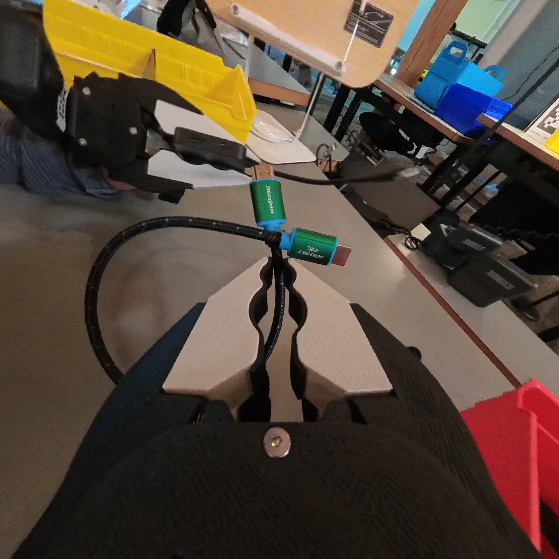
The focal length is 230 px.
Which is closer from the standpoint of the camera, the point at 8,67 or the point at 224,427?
the point at 224,427

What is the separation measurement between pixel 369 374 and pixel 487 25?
4633 millimetres

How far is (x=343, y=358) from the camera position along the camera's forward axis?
0.240ft

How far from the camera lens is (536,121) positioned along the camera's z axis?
168.1 cm

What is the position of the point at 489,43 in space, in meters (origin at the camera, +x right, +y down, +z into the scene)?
(2.328, -2.608, 2.596)

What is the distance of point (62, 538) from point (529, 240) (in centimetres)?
176.8

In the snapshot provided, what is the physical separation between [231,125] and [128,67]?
0.25 meters

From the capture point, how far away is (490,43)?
8.505ft

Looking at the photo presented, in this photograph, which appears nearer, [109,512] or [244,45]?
[109,512]

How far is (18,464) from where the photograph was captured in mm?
139

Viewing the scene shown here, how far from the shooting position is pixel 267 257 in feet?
0.43

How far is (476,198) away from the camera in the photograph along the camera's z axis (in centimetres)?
311.4

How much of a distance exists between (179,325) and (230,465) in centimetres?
5.2

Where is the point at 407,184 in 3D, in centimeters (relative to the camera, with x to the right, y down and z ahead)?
(27.5, -20.3, 50.3)

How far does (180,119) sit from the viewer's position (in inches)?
8.43

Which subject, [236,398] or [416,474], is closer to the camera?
[416,474]

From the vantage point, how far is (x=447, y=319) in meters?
0.36

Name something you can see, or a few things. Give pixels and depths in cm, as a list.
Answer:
- switch [208,148]: 19.7 cm
